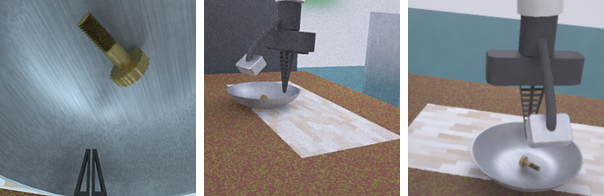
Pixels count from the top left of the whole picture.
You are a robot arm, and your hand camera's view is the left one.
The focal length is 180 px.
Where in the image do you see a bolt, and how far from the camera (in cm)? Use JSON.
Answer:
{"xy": [115, 53], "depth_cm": 7.8}

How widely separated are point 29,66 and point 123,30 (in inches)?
2.01

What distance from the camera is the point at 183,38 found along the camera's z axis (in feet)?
0.288

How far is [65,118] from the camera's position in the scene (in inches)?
4.56

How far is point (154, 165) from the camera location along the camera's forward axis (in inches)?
4.76

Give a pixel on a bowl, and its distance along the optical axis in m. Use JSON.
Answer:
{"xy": [66, 102], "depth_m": 0.111}

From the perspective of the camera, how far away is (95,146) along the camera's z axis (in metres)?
0.123

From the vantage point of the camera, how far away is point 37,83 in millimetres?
102

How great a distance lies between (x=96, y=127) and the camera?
121 mm

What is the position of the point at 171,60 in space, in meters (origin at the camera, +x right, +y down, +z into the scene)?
(0.038, -0.019, 0.095)

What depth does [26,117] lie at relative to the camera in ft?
0.347

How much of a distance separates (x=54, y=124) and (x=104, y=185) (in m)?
0.048

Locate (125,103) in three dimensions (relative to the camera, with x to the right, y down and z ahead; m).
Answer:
(0.017, 0.003, 0.112)

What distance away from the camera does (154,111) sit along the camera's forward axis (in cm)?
11.6
